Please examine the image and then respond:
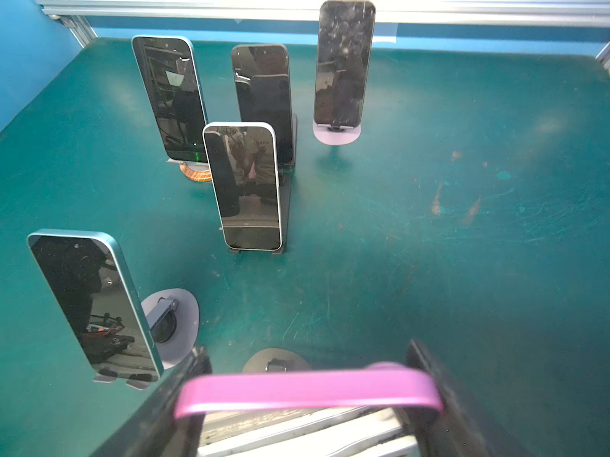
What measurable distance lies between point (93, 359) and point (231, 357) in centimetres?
12.5

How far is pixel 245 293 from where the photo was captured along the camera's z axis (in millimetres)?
319

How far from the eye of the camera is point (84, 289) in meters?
0.201

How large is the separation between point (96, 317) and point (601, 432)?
454mm

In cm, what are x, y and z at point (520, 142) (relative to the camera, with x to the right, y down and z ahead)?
(33.7, -12.7, 39.9)

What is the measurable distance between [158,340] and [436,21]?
2.136 feet

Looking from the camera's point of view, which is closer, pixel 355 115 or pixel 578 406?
pixel 578 406

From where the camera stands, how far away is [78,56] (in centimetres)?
57.7

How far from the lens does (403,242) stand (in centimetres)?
33.8

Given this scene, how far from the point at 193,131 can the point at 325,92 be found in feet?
0.619

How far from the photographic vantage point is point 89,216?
1.244ft

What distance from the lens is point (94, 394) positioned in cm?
28.1

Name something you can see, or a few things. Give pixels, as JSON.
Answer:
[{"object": "pink phone", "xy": [305, 389]}]

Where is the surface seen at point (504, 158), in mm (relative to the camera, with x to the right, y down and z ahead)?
(301, -100, 387)

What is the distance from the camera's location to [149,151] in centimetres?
43.1

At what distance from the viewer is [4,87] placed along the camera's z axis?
47.5 centimetres

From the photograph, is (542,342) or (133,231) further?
(133,231)

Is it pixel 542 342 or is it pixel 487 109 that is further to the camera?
pixel 487 109
